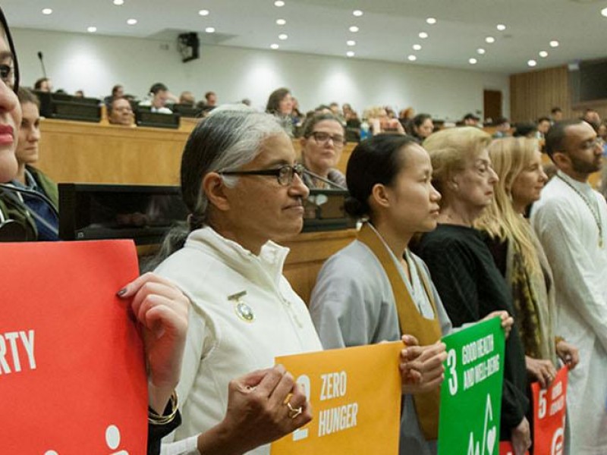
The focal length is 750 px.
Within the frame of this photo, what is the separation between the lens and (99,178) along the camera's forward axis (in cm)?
539

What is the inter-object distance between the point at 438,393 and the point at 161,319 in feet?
4.63

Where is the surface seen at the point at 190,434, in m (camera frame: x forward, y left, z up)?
(1.42, 0.21, -0.39)

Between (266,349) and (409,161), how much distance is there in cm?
101

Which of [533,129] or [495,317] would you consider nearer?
[495,317]

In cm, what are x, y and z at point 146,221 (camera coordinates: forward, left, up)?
(221, 46, 2)

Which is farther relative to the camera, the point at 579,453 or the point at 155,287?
the point at 579,453

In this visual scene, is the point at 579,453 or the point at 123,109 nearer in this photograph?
the point at 579,453

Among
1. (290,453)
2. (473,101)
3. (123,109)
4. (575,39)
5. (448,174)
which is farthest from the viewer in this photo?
(473,101)

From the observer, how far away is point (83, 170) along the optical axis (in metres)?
5.35

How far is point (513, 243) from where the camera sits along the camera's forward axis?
110 inches

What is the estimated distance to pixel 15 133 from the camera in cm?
99

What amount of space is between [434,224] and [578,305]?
1.29 metres

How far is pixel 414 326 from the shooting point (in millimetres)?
2131

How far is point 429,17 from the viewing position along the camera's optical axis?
50.2 feet

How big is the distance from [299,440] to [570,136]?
2603 mm

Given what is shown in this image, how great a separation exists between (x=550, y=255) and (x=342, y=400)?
78.5 inches

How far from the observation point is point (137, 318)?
3.16ft

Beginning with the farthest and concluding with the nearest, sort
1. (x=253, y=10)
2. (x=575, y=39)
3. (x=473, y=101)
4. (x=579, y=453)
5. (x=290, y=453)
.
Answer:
1. (x=473, y=101)
2. (x=575, y=39)
3. (x=253, y=10)
4. (x=579, y=453)
5. (x=290, y=453)

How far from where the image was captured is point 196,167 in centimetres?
172

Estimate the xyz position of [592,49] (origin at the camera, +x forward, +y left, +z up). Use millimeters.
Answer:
(19531, -7493, 4618)

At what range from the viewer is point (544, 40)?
720 inches

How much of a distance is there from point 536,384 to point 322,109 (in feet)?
9.87
